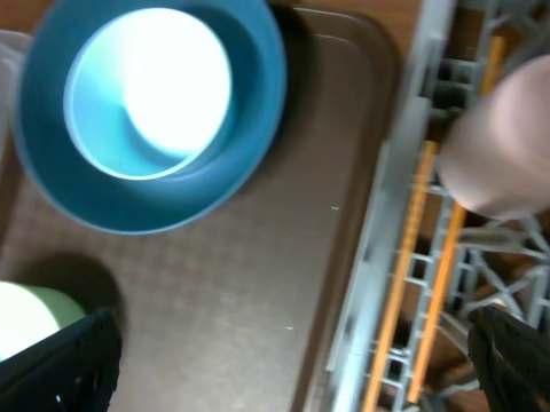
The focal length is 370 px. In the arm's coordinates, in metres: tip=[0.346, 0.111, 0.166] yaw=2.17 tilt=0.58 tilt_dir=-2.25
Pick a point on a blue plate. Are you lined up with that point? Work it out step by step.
Blue plate: at (122, 206)
Spot straight below the gripper: (335, 285)
Error right in the image ≈ -0.156 m
Error up in the image ≈ 0.056 m
Image right, in the arm's axes = (cos(yaw), sin(yaw)) = (cos(2.17), sin(2.17)) = (-0.564, 0.826)
Image up, in the arm's axes = (-sin(yaw), cos(yaw)) = (-0.826, -0.564)
Move = error right × image right + error up × image up = -0.156 × (-0.564, 0.826) + 0.056 × (-0.826, -0.564) = (0.042, -0.160) m
New position = tip + move = (0.346, 0.111) + (0.042, -0.160) = (0.388, -0.049) m
Distance to move = √(0.042² + (-0.160)²) = 0.165 m
Lined up (within 0.02 m)? 0.165 ≥ 0.02, so no
